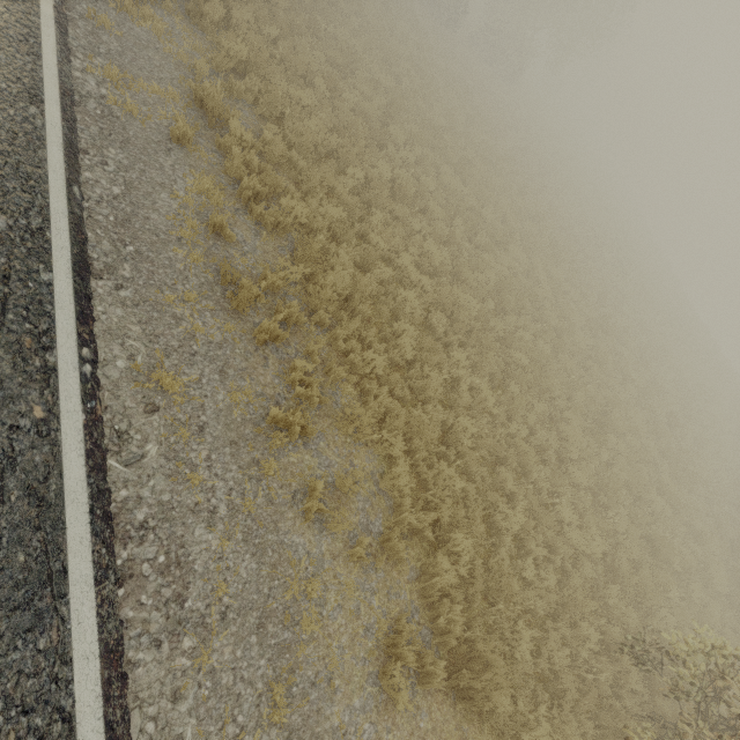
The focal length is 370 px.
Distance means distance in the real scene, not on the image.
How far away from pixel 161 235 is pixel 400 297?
4.49 m

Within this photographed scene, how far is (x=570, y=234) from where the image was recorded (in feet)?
66.8

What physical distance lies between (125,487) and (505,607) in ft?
18.4

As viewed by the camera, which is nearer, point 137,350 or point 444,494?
point 137,350

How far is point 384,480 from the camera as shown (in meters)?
5.62

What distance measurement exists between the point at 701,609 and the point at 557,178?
86.3ft

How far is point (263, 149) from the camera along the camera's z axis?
7613 millimetres

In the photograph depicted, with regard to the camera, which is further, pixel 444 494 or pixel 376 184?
pixel 376 184

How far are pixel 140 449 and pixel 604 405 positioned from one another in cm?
1301

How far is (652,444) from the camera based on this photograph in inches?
480

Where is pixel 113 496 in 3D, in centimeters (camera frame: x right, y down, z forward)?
(-253, 125, 365)

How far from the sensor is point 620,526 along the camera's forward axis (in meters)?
8.57

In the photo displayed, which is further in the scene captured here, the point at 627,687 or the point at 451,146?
the point at 451,146

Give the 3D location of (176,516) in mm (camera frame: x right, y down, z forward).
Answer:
(-2043, 1543, 3902)

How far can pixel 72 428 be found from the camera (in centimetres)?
361

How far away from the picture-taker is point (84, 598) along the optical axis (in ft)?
10.3

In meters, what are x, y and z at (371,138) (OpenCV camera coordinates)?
(0.05, -7.15, 11.41)

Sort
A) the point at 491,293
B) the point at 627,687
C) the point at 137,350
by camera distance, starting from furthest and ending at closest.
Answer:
the point at 491,293
the point at 627,687
the point at 137,350

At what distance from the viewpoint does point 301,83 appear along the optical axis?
10.3 m

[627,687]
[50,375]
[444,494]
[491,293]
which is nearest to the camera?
[50,375]

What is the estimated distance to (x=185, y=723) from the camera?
3.23m

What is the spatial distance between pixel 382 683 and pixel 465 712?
1.58 metres

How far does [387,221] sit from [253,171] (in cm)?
359
